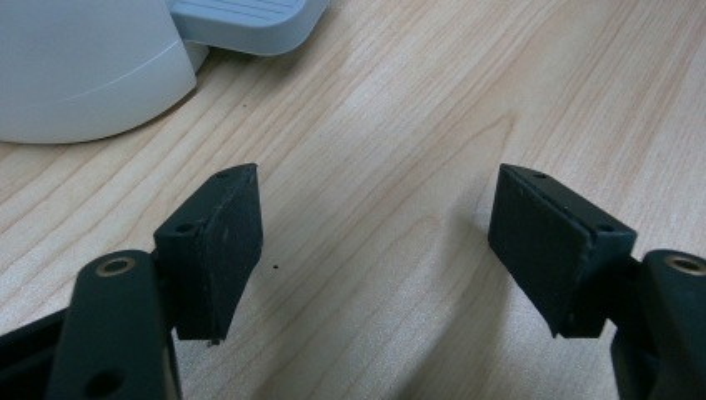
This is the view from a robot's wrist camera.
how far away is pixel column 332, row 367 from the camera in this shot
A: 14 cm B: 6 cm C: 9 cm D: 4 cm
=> C
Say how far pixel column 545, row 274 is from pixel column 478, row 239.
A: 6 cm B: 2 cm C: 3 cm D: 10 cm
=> C
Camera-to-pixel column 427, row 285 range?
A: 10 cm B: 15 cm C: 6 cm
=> A
